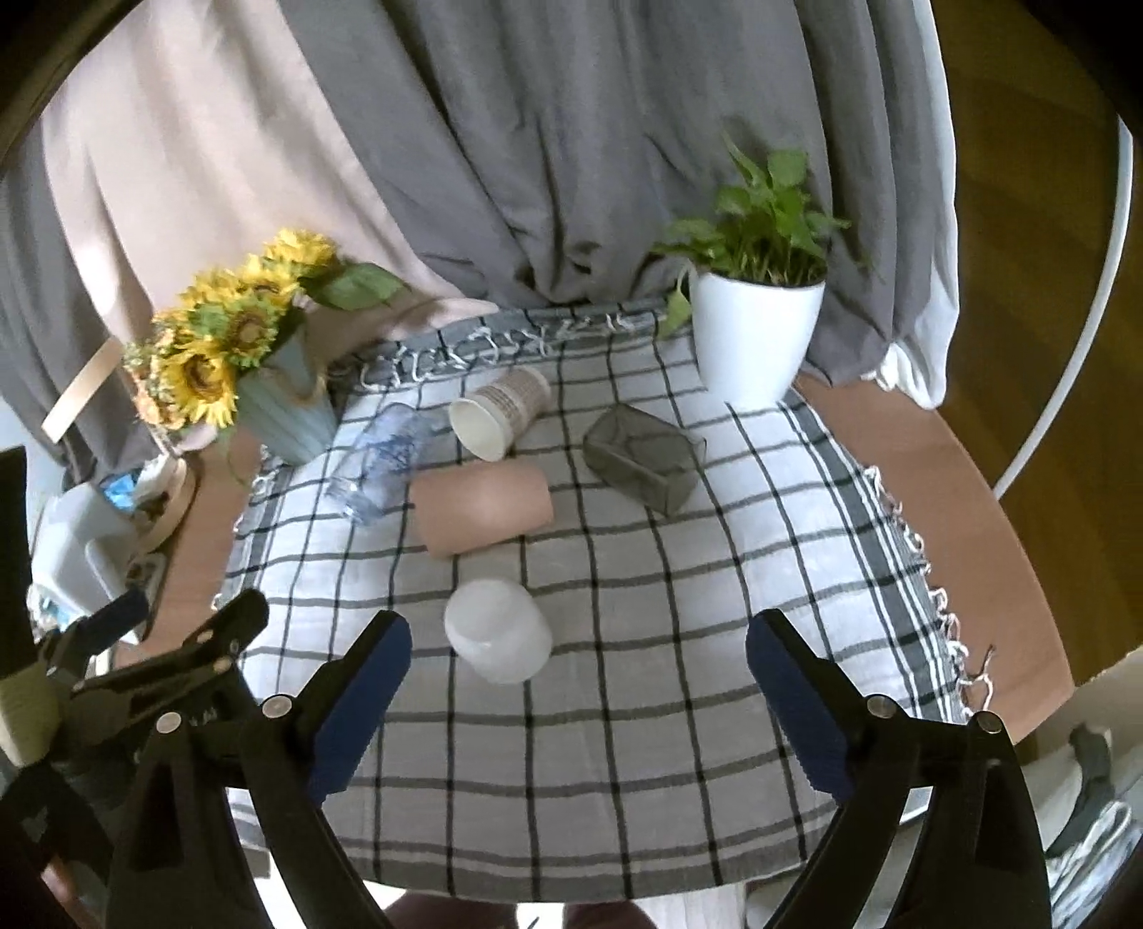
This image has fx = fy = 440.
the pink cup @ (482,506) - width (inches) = 2.8
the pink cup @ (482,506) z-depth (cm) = 34.1
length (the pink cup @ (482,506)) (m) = 0.111
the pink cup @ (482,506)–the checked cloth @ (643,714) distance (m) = 0.198
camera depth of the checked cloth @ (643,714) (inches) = 10.9
